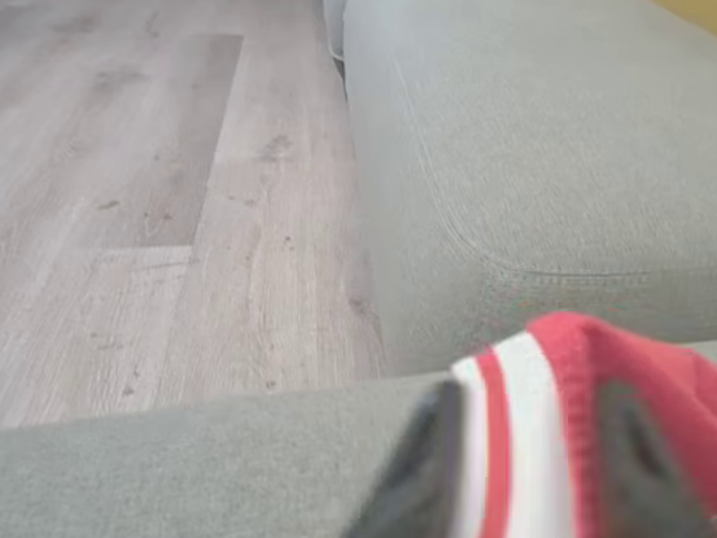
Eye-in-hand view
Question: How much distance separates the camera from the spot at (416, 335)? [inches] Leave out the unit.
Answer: 19.0

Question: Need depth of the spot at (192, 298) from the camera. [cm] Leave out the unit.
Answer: 97.1

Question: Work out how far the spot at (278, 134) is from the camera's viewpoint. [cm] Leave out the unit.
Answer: 146.3

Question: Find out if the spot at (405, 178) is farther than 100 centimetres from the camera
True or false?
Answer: false

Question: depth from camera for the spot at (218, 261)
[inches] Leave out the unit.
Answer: 41.4

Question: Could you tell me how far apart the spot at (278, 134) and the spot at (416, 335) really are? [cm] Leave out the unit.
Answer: 105.3

